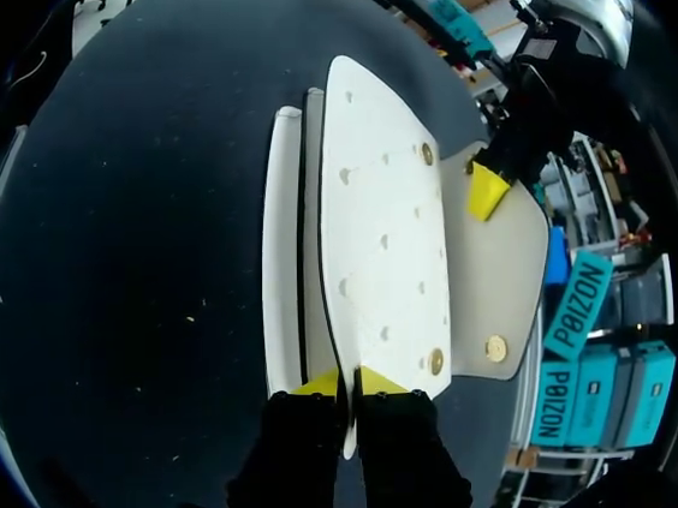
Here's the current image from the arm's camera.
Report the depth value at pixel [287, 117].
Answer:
0.159 metres.
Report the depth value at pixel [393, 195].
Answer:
0.139 metres.
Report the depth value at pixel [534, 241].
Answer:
0.129 metres.
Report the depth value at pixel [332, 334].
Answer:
0.096 metres.
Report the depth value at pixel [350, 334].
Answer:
0.105 metres.
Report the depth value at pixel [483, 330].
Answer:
0.157 metres.
